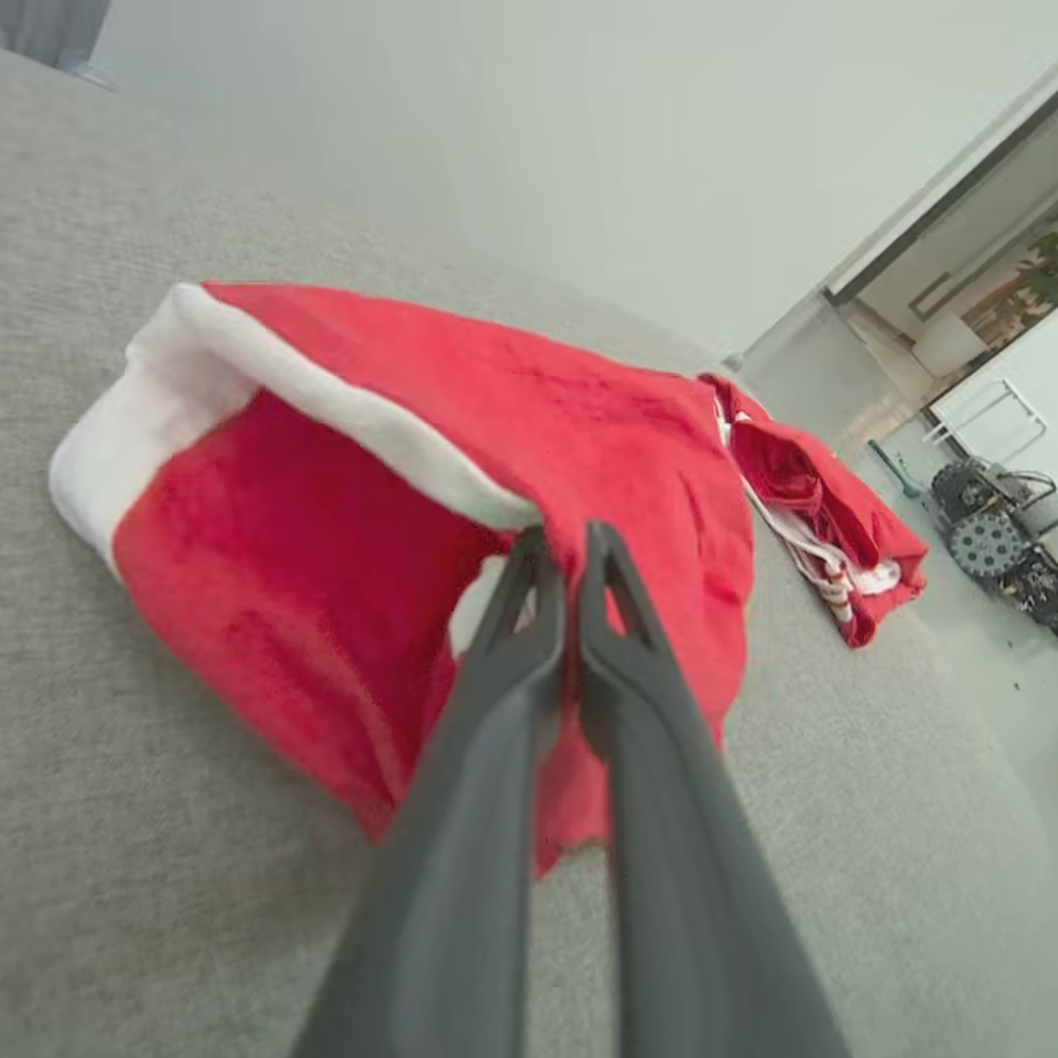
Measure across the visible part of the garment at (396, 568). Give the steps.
Physical size ≈ 11.1 cm
Endpoints: (341, 800), (456, 318)
Size in pixels = √((456 - 341)² + (800 - 318)²) = 496 px
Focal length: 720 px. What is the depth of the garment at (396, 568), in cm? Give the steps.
Depth = focal length · physical size / size in pixels = 720 · 11.1 / 496 = 16.1 cm
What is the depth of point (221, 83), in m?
0.548
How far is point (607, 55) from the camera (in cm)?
65.1
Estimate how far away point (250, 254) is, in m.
0.252
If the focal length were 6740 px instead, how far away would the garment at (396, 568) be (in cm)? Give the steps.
Depth = focal length · physical size / size in pixels = 6740 · 11.1 / 496 = 150.8 cm
